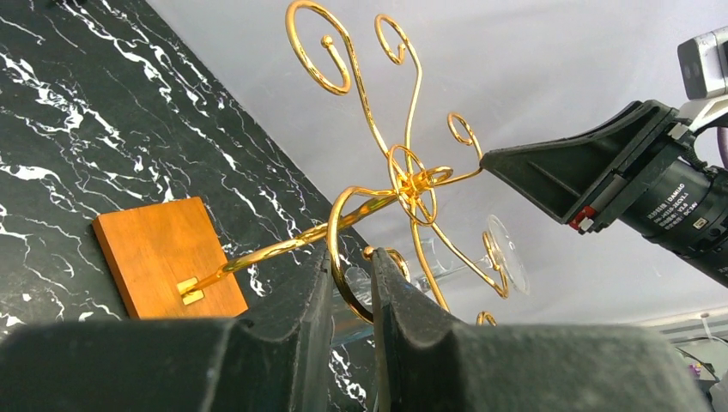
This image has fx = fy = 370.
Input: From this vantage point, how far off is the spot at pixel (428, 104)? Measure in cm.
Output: 55.0 cm
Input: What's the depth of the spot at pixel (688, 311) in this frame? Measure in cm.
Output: 66.4 cm
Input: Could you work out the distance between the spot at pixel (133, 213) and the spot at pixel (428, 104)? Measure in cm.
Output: 41.2 cm
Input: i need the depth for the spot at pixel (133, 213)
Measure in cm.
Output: 39.7 cm
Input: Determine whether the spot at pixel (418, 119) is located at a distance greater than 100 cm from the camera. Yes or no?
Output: no
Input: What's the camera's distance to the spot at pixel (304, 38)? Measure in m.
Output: 0.533 m
